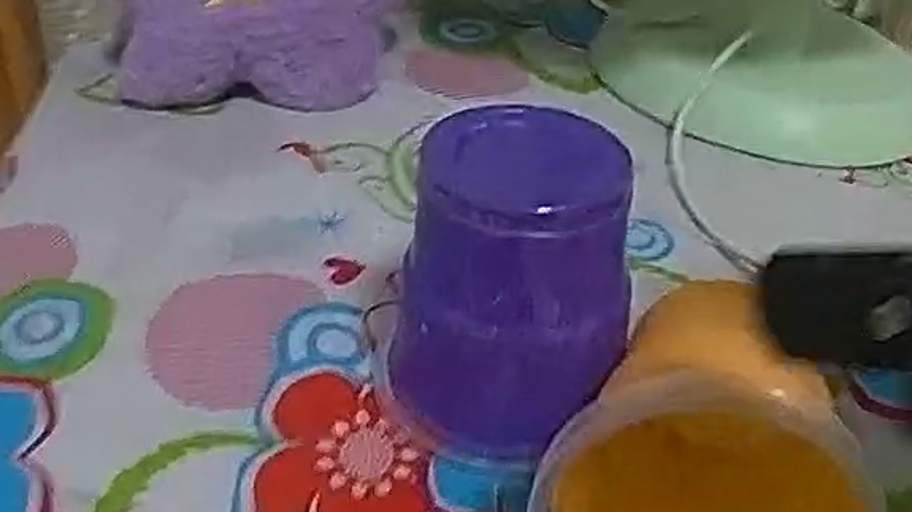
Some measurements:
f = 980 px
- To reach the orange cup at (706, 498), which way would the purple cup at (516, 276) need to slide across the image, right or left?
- right
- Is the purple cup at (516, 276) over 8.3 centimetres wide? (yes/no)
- no
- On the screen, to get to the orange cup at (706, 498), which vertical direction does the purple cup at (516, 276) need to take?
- down
